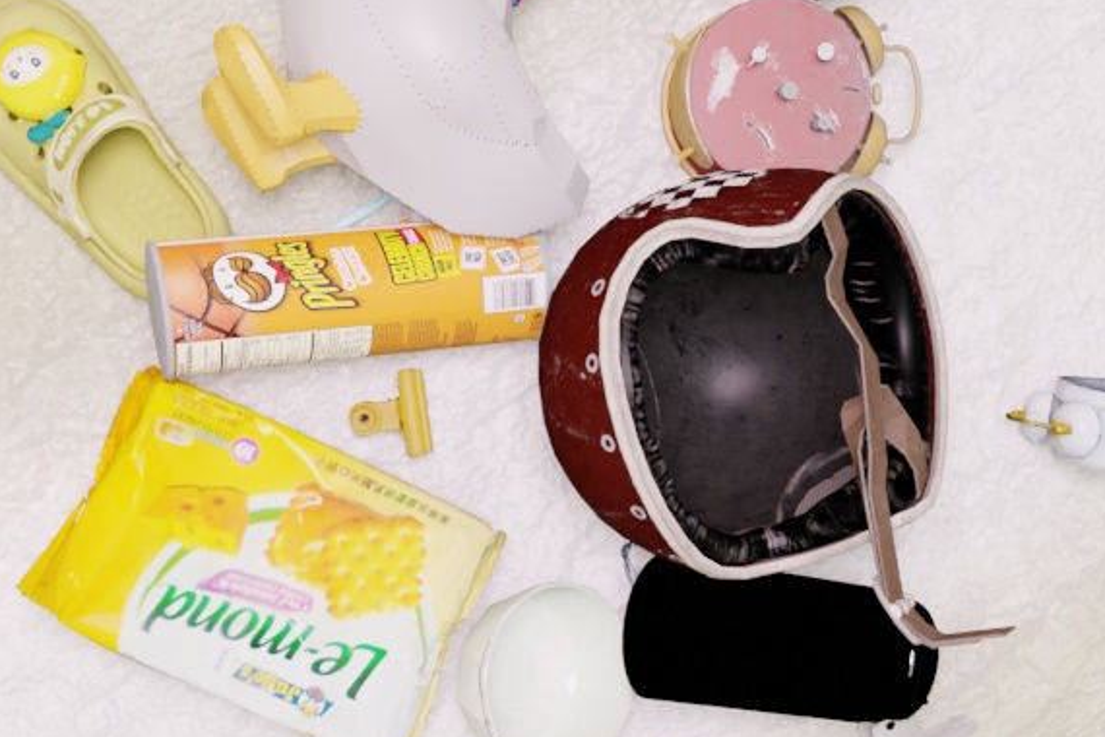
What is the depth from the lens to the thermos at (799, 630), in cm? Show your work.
Opposite edges: (623, 624), (937, 662)
Real size parallel to the image plane ≈ 19.3 cm
Size in pixels = √((937 - 623)² + (662 - 624)²) = 316 px
Focal length ≈ 1780 px
Depth = focal length × real size / size in pixels = 1780 × 19.3 / 316 = 108.7 cm
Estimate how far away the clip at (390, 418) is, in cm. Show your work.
Opposite edges: (411, 368), (411, 458)
Real size parallel to the image plane ≈ 5.3 cm
Size in pixels = 458 - 368 = 90 px
Depth = focal length × real size / size in pixels = 1780 × 5.3 / 90 = 104.8 cm
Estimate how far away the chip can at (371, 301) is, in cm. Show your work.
Opposite edges: (150, 314), (549, 281)
Real size parallel to the image plane ≈ 22.6 cm
Size in pixels = √((549 - 150)² + (314 - 281)²) = 400 px
Depth = focal length × real size / size in pixels = 1780 × 22.6 / 400 = 100.6 cm
